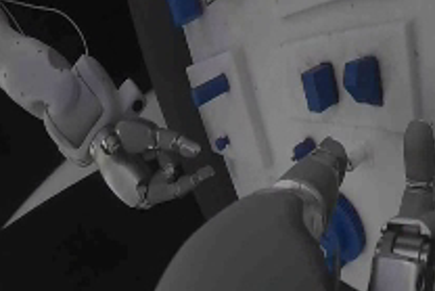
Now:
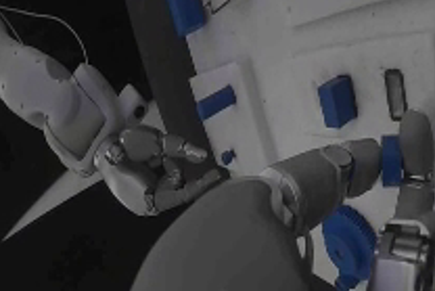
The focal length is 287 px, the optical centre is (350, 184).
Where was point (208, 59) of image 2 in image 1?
[203, 48]
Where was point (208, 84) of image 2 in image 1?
[203, 72]
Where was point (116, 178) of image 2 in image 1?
[110, 169]
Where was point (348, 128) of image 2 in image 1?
[330, 113]
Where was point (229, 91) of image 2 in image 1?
[222, 78]
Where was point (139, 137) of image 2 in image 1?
[134, 129]
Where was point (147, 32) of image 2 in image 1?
[146, 22]
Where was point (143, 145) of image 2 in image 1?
[137, 137]
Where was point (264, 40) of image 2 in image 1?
[255, 31]
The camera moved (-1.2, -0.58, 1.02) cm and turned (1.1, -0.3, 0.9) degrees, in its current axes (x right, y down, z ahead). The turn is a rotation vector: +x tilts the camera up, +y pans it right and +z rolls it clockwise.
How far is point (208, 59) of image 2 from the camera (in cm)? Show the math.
Same point in image 1: (203, 48)
Lens distortion: too large to triangulate
Depth: about 30.2 cm
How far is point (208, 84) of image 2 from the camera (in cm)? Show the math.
Same point in image 1: (203, 72)
Lens distortion: too large to triangulate
Depth: about 29.9 cm
